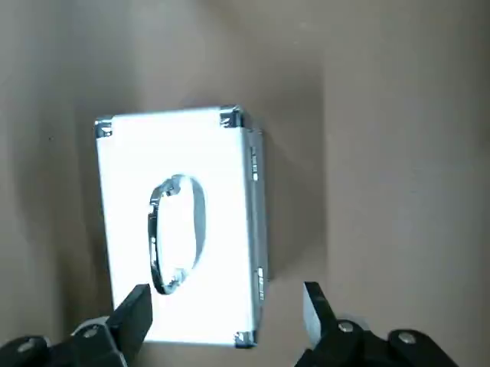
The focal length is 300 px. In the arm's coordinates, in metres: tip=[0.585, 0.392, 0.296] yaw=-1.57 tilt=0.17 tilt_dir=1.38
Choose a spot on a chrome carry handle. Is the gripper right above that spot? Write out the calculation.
Chrome carry handle: pixel (171, 186)
Spot straight below the gripper: (272, 205)
Gap right in the picture ≈ -0.085 m
Gap up in the picture ≈ 0.042 m
Picture right, in the arm's axes = (cos(yaw), sin(yaw)) = (cos(-1.57), sin(-1.57)) = (0.001, -1.000)
Picture up, in the arm's axes = (-sin(yaw), cos(yaw)) = (1.000, 0.001)
Move = gap right × picture right + gap up × picture up = -0.085 × (0.001, -1.000) + 0.042 × (1.000, 0.001) = (0.042, 0.085) m
Goal = tip + move = (0.585, 0.392) + (0.042, 0.085) = (0.627, 0.477) m
Distance to move = √(0.042² + 0.085²) = 0.095 m
Lined up (within 0.02 m)? 0.095 ≥ 0.02, so no
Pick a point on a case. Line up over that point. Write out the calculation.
Case: pixel (181, 171)
Spot straight below the gripper: (272, 205)
Gap right in the picture ≈ -0.078 m
Gap up in the picture ≈ 0.057 m
Picture right, in the arm's axes = (cos(yaw), sin(yaw)) = (cos(-1.57), sin(-1.57)) = (0.001, -1.000)
Picture up, in the arm's axes = (-sin(yaw), cos(yaw)) = (1.000, 0.001)
Move = gap right × picture right + gap up × picture up = -0.078 × (0.001, -1.000) + 0.057 × (1.000, 0.001) = (0.057, 0.078) m
Goal = tip + move = (0.585, 0.392) + (0.057, 0.078) = (0.642, 0.470) m
Distance to move = √(0.057² + 0.078²) = 0.097 m
Lined up to begin with (within 0.02 m)? 0.097 ≥ 0.02, so no
